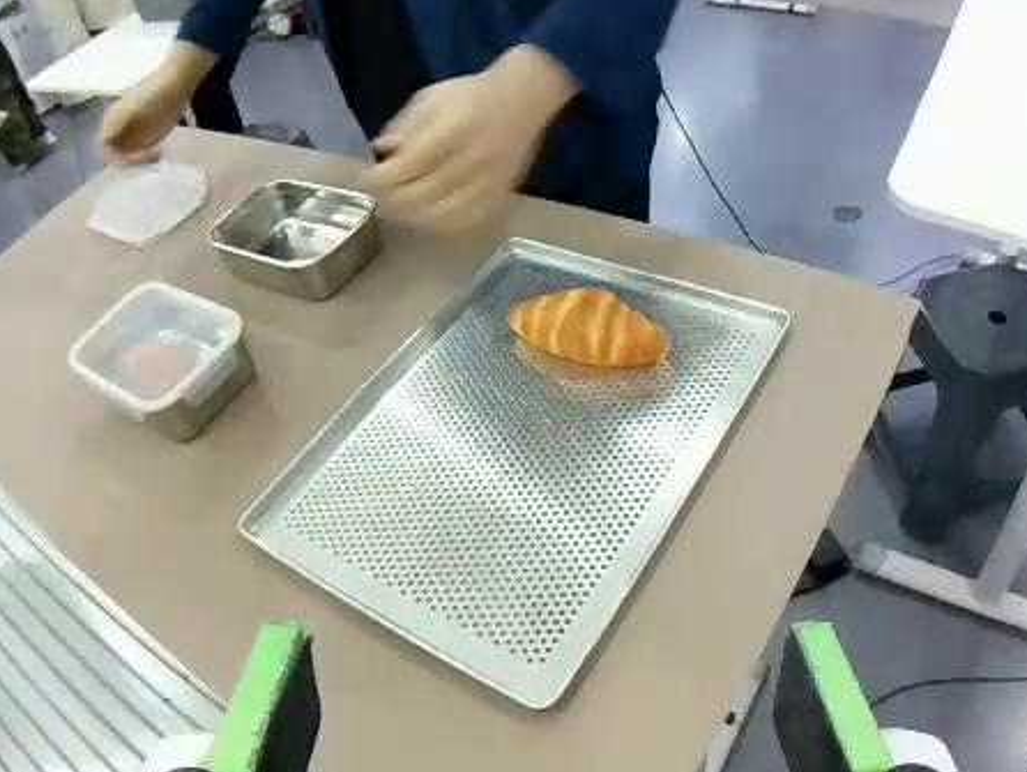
Operator: Of the tray at (487,498) and the croissant, which is smaller once you account for perspective?
Robot: The croissant
Operator: To get to the tray at (487,498), does the croissant need to travel up or down in the frame?
Robot: Down
